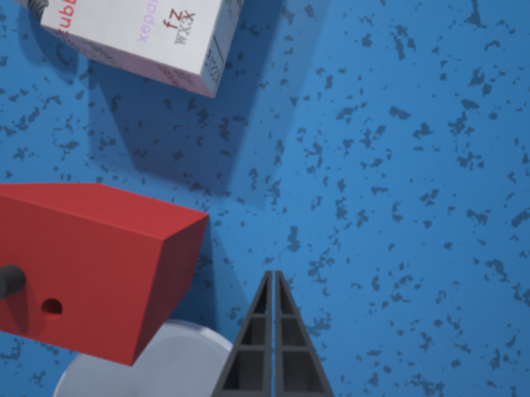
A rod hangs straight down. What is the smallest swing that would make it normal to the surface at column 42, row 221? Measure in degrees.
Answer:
0
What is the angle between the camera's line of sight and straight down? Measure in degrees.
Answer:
3
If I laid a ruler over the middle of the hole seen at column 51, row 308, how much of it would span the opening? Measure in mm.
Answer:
8
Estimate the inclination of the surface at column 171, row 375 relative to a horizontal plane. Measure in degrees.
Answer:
0
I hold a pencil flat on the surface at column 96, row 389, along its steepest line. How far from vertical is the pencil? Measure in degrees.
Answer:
39
